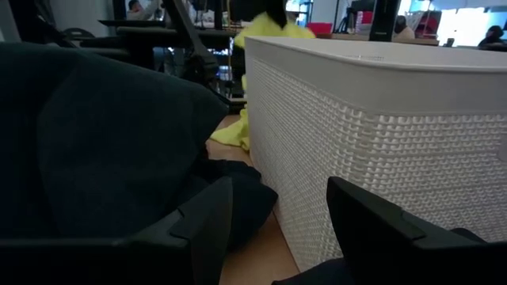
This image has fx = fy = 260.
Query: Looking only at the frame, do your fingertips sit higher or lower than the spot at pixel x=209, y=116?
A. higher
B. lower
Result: B
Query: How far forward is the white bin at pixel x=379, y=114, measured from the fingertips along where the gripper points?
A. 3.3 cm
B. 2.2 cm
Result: A
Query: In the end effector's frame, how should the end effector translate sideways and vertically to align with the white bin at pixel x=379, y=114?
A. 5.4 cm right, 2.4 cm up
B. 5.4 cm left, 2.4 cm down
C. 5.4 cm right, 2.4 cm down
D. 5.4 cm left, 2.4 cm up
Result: A
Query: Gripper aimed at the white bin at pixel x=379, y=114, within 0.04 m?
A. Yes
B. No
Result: B
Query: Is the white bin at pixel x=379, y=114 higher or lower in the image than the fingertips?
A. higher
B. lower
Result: A
